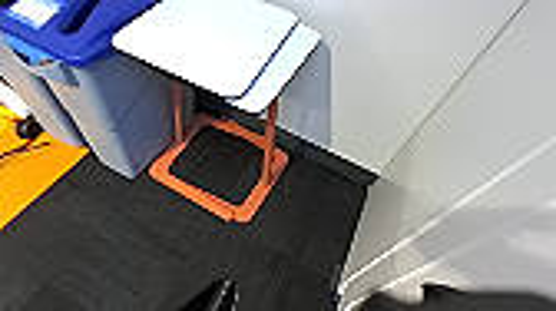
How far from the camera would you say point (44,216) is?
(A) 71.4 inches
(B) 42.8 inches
B

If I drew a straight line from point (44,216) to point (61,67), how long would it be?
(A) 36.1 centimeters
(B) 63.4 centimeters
B

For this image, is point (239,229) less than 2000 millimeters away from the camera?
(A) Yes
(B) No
A

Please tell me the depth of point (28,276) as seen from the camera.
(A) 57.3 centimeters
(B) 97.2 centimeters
B

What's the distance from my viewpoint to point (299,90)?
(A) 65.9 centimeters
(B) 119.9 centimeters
B

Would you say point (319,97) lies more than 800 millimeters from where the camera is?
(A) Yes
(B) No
A

